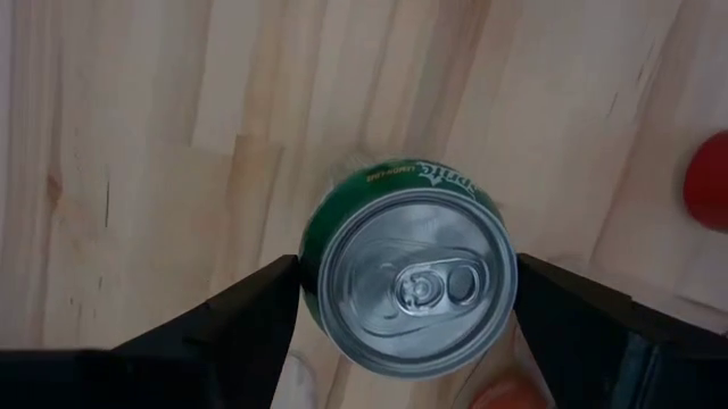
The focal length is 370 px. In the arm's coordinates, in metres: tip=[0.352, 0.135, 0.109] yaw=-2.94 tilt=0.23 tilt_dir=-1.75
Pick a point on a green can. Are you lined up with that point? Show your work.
Green can: at (415, 278)
Spot straight below the gripper: (400, 272)
Offset right in the picture ≈ 0.002 m
Offset up in the picture ≈ 0.002 m
Picture right, in the arm's axes = (cos(yaw), sin(yaw)) = (cos(-2.94), sin(-2.94)) = (-0.980, -0.200)
Picture up, in the arm's axes = (-sin(yaw), cos(yaw)) = (0.200, -0.980)
Move = offset right * picture right + offset up * picture up = 0.002 * (-0.980, -0.200) + 0.002 * (0.200, -0.980) = (-0.002, -0.002) m
Goal = tip + move = (0.352, 0.135) + (-0.002, -0.002) = (0.350, 0.133) m
Distance to move = sqrt((-0.002)^2 + (-0.002)^2) = 0.003 m
Lined up (within 0.02 m)? 0.003 < 0.02, so yes
